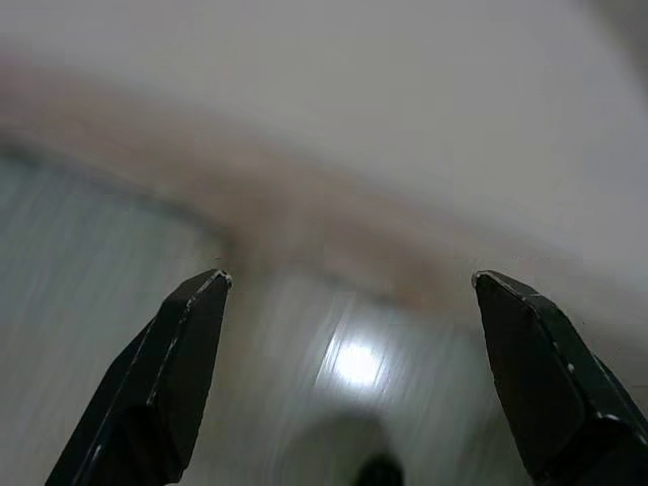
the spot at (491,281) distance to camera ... 10 cm
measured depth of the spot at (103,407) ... 6 cm
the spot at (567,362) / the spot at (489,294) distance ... 3 cm
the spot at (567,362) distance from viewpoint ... 7 cm
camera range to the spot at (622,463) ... 6 cm
